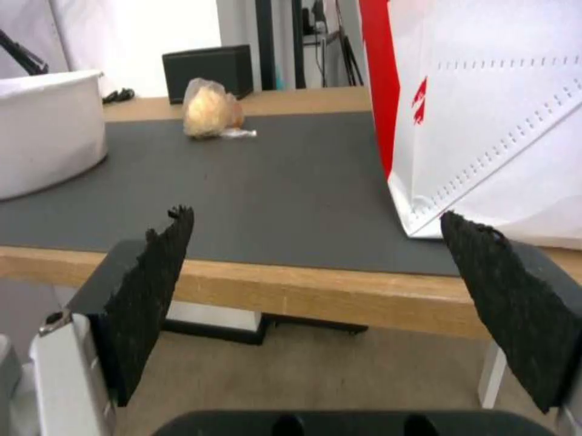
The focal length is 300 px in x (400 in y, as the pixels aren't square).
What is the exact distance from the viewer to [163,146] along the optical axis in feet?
1.626

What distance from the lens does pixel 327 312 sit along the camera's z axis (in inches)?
9.17

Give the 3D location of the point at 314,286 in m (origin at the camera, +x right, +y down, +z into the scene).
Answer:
(0.018, 0.039, 0.228)

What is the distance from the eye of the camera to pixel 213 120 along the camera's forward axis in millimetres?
482

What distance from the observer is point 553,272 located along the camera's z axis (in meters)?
0.079

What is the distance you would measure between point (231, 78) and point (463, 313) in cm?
68.2

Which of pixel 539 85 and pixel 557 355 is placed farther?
pixel 539 85

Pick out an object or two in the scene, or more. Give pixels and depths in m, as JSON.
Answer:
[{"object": "red-and-white takeout bag", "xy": [485, 115], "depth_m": 0.200}, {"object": "tan wrapped ball", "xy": [208, 109], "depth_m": 0.481}]

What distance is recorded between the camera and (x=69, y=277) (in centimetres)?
28.7

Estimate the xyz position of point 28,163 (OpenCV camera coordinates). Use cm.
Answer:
(-32.3, -5.1, 36.0)

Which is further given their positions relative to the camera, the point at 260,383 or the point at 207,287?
the point at 260,383

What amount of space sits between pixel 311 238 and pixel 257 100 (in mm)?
540

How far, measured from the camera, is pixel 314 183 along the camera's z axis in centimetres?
33.9

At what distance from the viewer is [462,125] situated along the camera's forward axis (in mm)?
208

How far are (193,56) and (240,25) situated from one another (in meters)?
0.280

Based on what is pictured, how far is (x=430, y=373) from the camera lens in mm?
1055

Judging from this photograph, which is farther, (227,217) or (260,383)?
(260,383)

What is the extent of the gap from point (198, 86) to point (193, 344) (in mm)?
974
